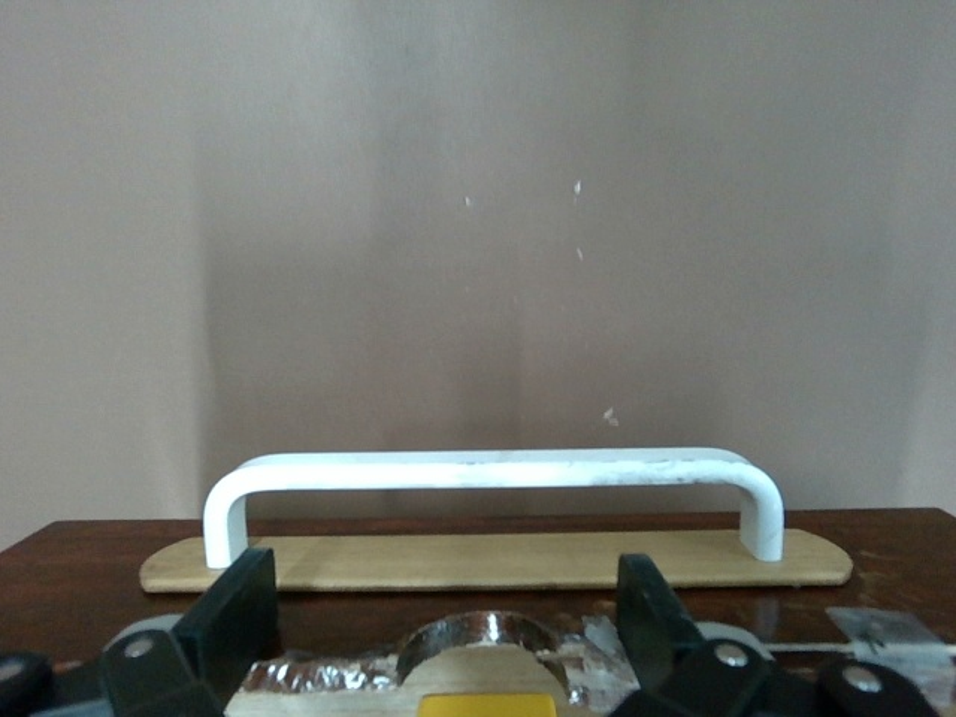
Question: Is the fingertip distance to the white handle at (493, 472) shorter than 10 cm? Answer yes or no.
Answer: yes

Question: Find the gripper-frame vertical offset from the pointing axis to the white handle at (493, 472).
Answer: up by 2.2 cm

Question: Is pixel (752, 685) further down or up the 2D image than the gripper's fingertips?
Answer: down

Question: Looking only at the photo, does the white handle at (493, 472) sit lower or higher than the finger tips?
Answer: higher

